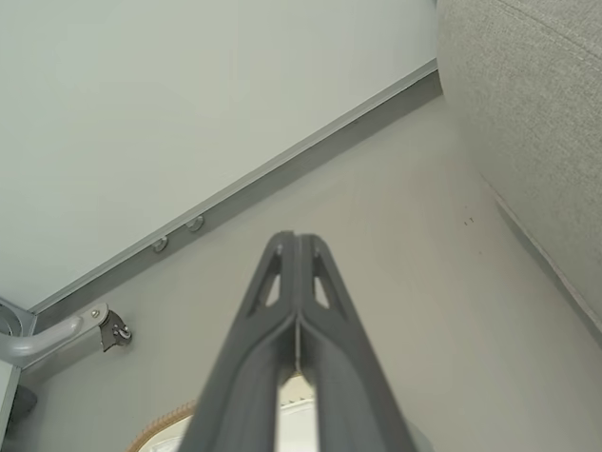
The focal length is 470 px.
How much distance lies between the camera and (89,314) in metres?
0.81

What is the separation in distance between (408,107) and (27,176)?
25.29 inches

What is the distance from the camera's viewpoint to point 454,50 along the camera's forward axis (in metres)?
0.38

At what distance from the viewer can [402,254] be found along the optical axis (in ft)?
2.10

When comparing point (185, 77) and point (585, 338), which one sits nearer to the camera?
point (585, 338)

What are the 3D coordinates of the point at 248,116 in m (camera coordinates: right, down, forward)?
(-0.082, -0.172, 0.729)

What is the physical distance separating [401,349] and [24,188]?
63.0 centimetres

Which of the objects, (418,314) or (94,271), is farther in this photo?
(94,271)

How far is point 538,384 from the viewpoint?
1.544ft

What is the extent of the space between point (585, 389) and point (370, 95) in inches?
19.34

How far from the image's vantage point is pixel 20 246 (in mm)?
812

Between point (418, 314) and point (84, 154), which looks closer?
point (418, 314)

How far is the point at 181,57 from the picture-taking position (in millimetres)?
646

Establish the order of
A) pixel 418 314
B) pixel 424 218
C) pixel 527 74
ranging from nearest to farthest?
1. pixel 527 74
2. pixel 418 314
3. pixel 424 218

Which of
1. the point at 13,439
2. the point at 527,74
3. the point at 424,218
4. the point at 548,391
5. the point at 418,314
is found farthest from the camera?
the point at 13,439

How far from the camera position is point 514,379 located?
485 mm

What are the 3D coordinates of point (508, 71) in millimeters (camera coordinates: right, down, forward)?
(137, -102, 311)

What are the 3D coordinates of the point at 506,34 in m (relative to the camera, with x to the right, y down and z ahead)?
(0.136, -0.126, 0.308)

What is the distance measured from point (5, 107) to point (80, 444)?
21.23 inches

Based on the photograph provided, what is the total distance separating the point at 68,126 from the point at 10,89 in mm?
89

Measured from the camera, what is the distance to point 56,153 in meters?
0.71

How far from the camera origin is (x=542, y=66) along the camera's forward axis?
279 mm

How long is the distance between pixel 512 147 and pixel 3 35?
0.62 metres
